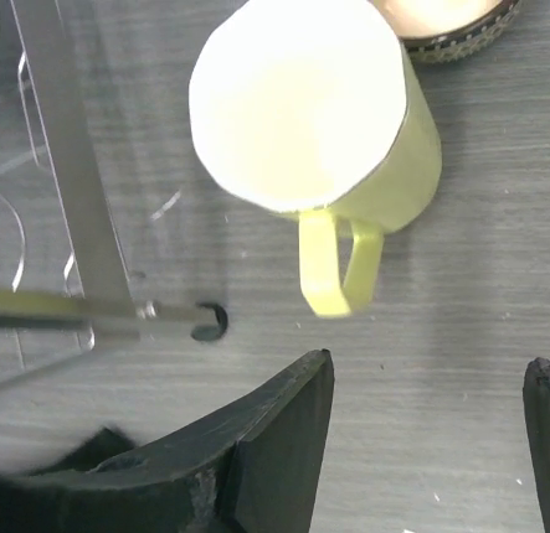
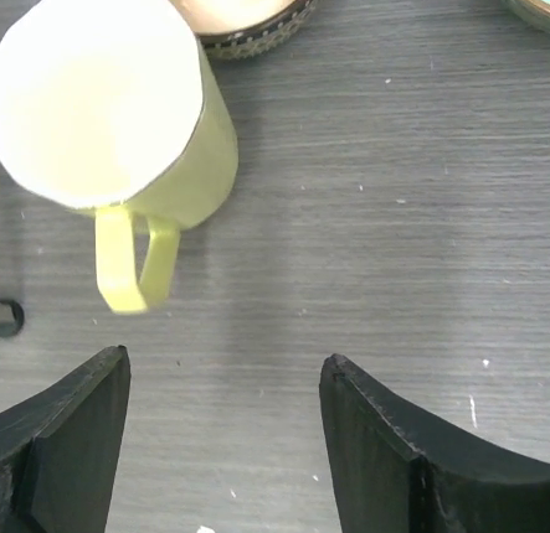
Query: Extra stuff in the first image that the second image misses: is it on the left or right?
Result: left
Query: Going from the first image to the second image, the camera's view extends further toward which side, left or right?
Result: right
